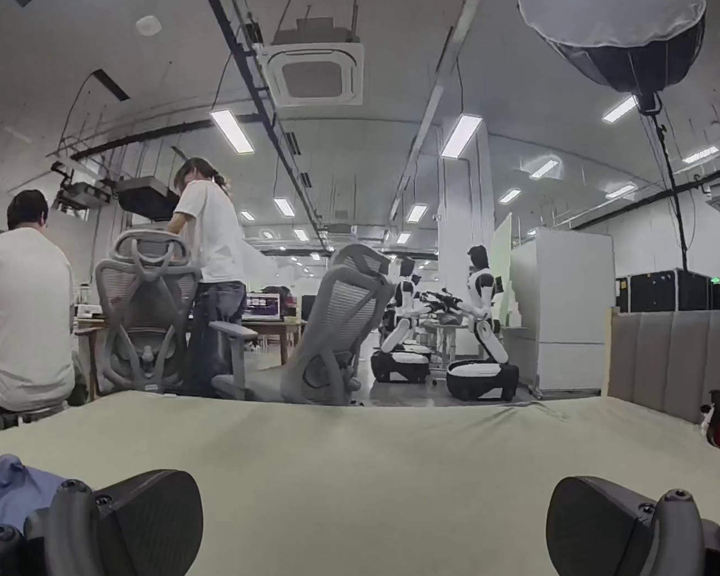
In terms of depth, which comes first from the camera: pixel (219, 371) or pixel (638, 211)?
pixel (219, 371)

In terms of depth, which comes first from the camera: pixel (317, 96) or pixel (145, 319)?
pixel (145, 319)

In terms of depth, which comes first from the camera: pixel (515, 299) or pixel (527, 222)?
pixel (515, 299)

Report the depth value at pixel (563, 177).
645 cm

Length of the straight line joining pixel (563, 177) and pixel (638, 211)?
204 cm

